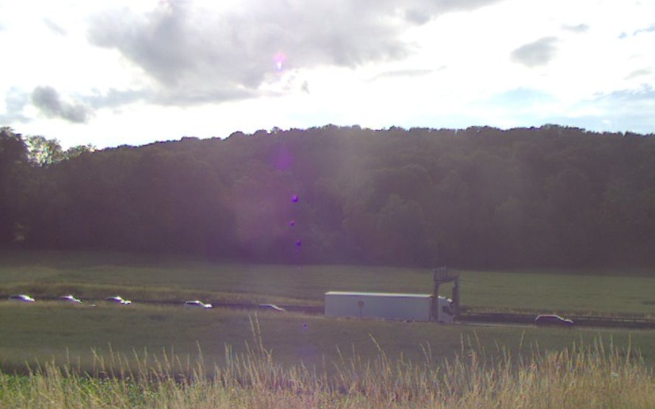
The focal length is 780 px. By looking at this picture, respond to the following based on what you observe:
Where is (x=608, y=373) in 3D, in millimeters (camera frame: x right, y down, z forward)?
(2868, 1664, 7943)

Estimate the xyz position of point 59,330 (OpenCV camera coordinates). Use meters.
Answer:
(-23.33, 10.57, 66.62)

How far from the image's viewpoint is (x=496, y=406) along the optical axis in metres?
7.32

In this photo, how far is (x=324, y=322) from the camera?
77.4 metres

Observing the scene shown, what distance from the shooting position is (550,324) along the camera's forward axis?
77.2 meters

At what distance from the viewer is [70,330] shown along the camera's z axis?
67410 millimetres

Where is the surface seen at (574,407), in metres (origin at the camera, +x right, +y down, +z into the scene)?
(2.42, 1.91, 7.56)

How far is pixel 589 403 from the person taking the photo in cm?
786

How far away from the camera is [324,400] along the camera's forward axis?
252 inches

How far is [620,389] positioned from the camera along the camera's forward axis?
790cm

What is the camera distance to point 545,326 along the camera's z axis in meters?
75.1

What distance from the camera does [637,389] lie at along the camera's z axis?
895 centimetres
